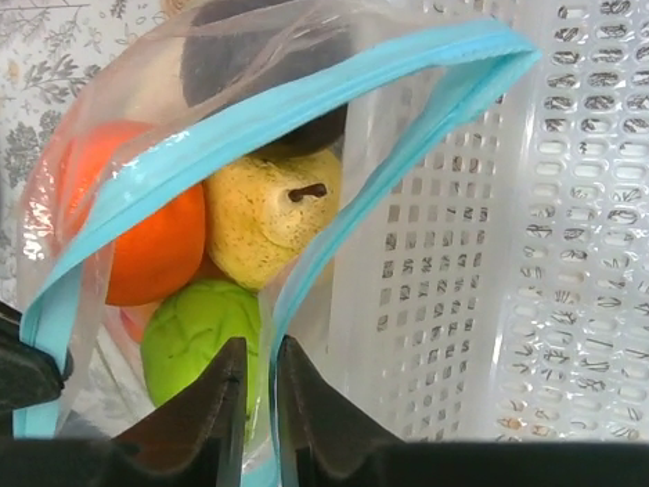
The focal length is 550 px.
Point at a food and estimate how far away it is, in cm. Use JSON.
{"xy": [270, 206], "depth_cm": 20.9}
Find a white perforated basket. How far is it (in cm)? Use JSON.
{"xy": [522, 295], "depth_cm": 25.9}
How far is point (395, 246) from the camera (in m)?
0.204
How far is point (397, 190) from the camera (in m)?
0.199
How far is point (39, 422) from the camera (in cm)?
15.2
